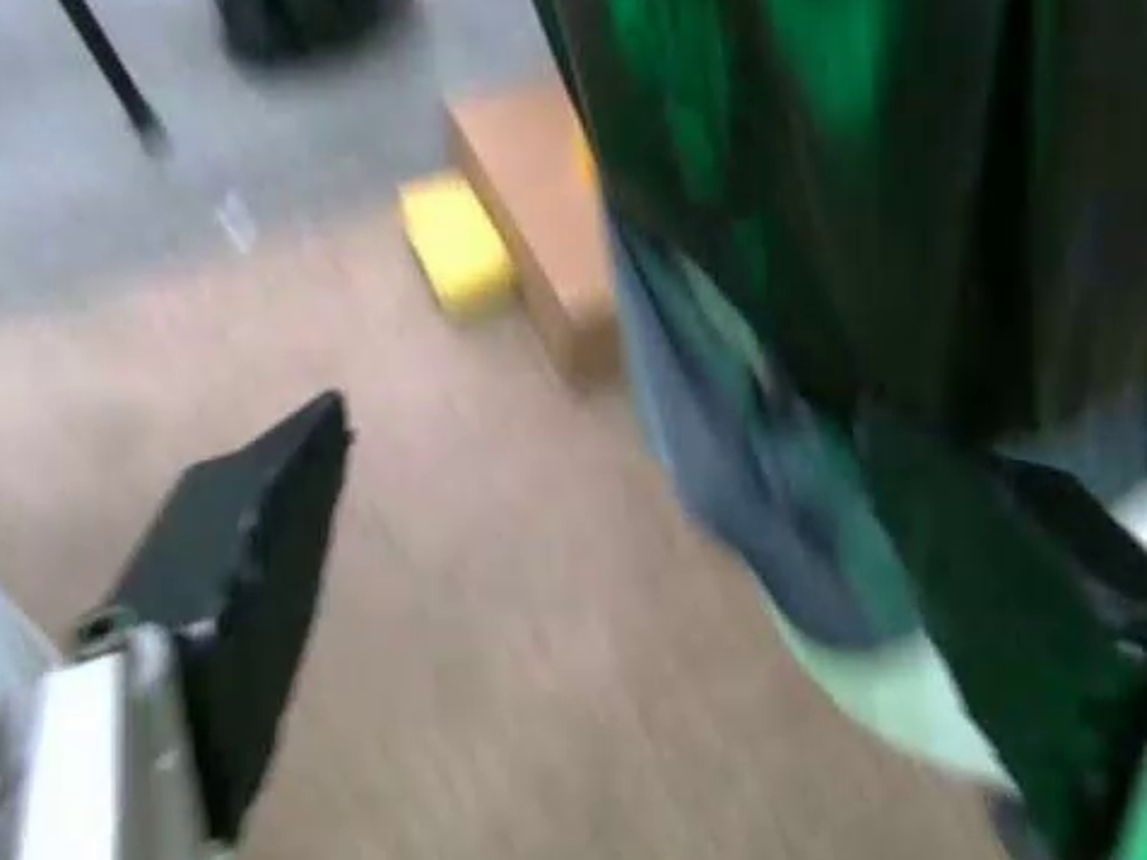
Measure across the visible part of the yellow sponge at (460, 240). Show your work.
True size ≈ 7.0 cm
Endpoints: (419, 261), (492, 224)
Size in pixels = √((492 - 419)² + (261 - 224)²) = 82 px
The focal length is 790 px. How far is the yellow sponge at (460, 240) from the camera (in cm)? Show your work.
Depth = focal length · true size / size in pixels = 790 · 7.0 / 82 = 67.4 cm
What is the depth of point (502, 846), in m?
0.432
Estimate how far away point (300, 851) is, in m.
0.431
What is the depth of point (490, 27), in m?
1.014
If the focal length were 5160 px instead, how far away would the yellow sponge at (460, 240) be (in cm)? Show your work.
Depth = focal length · true size / size in pixels = 5160 · 7.0 / 82 = 440.5 cm
